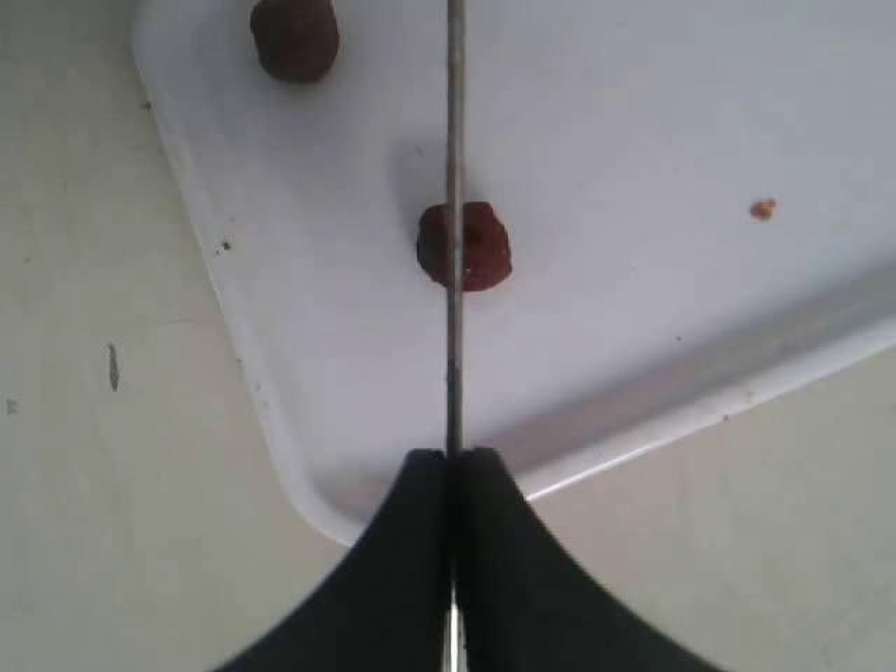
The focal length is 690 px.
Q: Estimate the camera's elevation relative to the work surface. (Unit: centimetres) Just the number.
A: 18.7
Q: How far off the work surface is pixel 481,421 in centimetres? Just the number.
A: 0.0
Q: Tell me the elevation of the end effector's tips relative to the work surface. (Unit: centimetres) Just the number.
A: 6.4
